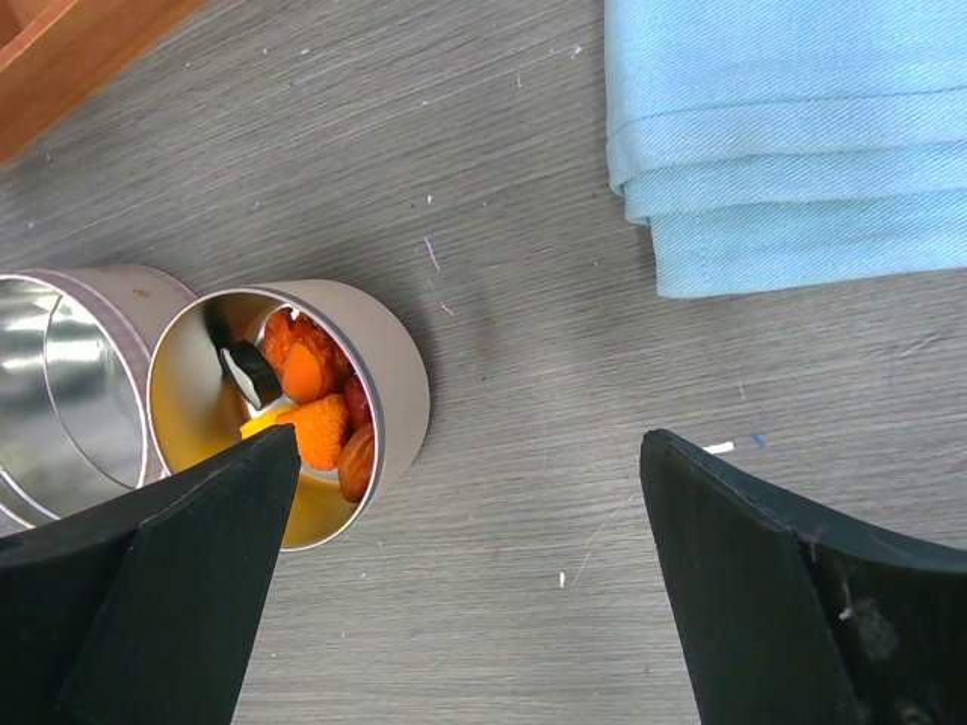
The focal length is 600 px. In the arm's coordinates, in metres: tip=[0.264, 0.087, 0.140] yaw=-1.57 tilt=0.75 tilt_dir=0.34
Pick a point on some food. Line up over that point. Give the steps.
Food: at (321, 422)
Where the gripper would land: (555, 360)
Gap right in the picture ≈ -0.098 m
Gap up in the picture ≈ -0.026 m
Picture right, in the arm's axes = (cos(yaw), sin(yaw)) = (cos(-1.57), sin(-1.57)) = (0.001, -1.000)
Picture up, in the arm's axes = (-sin(yaw), cos(yaw)) = (1.000, 0.001)
Move = gap right * picture right + gap up * picture up = -0.098 * (0.001, -1.000) + (-0.026) * (1.000, 0.001) = (-0.026, 0.098) m
New position = tip + move = (0.264, 0.087) + (-0.026, 0.098) = (0.238, 0.185) m
Distance to move = sqrt((-0.026)^2 + 0.098^2) = 0.101 m
Lined up already (within 0.02 m)? 0.101 >= 0.02, so no
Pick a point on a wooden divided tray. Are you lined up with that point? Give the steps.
Wooden divided tray: at (62, 46)
Where the gripper would land: (555, 360)
Gap right in the picture ≈ -0.227 m
Gap up in the picture ≈ 0.145 m
Picture right, in the arm's axes = (cos(yaw), sin(yaw)) = (cos(-1.57), sin(-1.57)) = (0.001, -1.000)
Picture up, in the arm's axes = (-sin(yaw), cos(yaw)) = (1.000, 0.001)
Move = gap right * picture right + gap up * picture up = -0.227 * (0.001, -1.000) + 0.145 * (1.000, 0.001) = (0.145, 0.227) m
New position = tip + move = (0.264, 0.087) + (0.145, 0.227) = (0.409, 0.314) m
Distance to move = sqrt(0.145^2 + 0.227^2) = 0.269 m
Lined up (within 0.02 m)? 0.269 >= 0.02, so no
